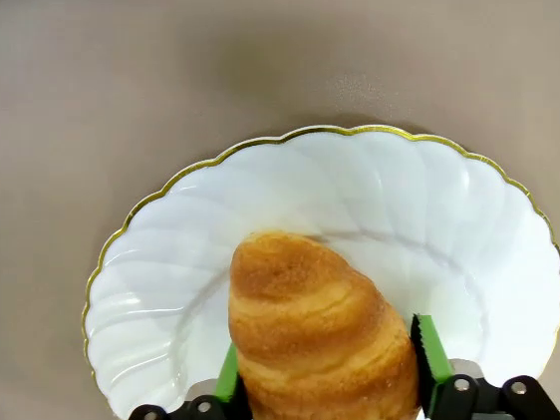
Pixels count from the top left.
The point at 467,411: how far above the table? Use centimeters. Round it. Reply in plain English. It's 7 centimeters up.
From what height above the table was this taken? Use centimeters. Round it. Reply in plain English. The camera is at 12 centimeters.
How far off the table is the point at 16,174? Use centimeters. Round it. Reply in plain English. It's 0 centimeters up.
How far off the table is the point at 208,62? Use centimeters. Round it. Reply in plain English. Its height is 0 centimeters.
